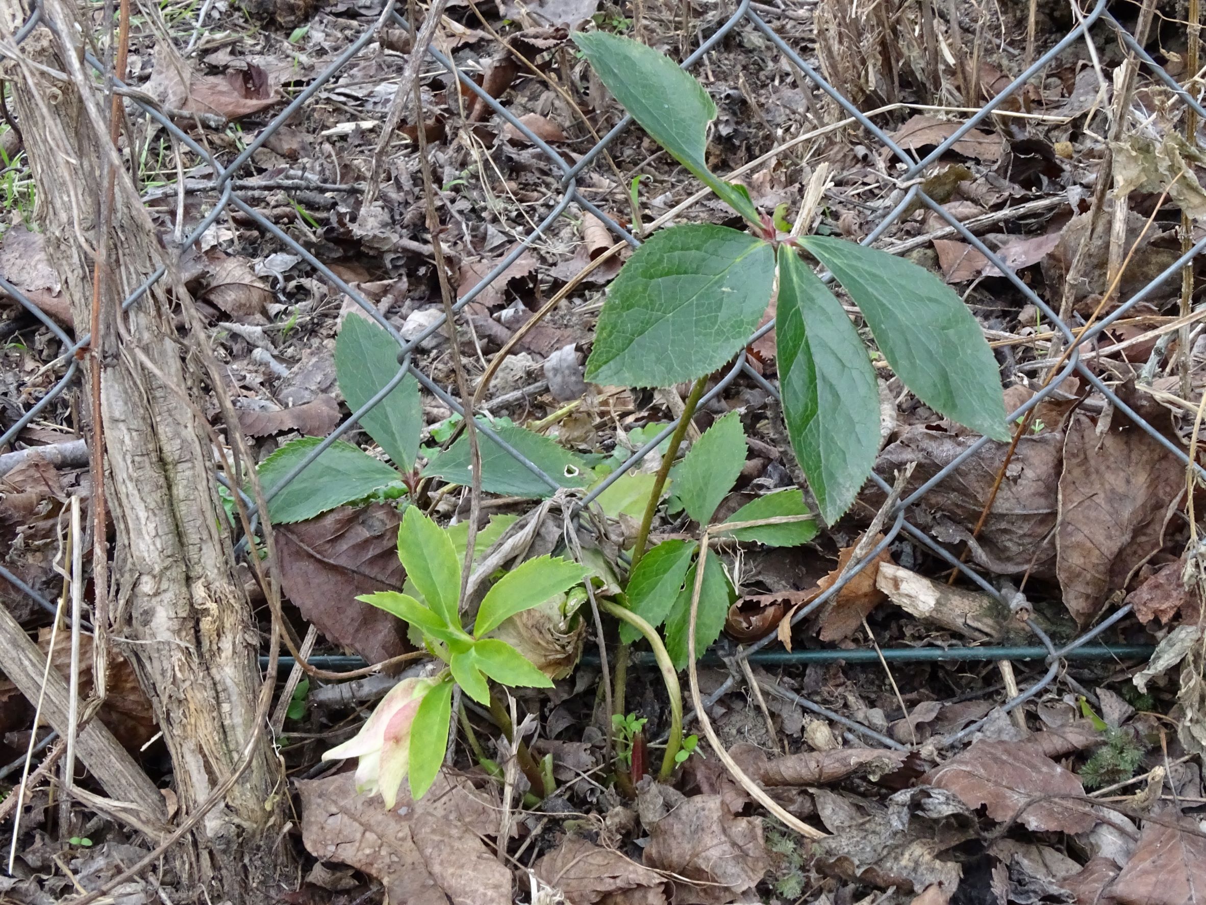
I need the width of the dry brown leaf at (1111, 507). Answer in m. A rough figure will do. 0.03 m or so.
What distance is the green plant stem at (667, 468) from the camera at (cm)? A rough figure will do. Looks like 32 cm.
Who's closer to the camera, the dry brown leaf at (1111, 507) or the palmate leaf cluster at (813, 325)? The palmate leaf cluster.
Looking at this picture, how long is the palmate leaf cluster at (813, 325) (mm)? About 125 mm.
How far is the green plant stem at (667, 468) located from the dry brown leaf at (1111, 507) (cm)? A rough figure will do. The distance is about 14 cm.
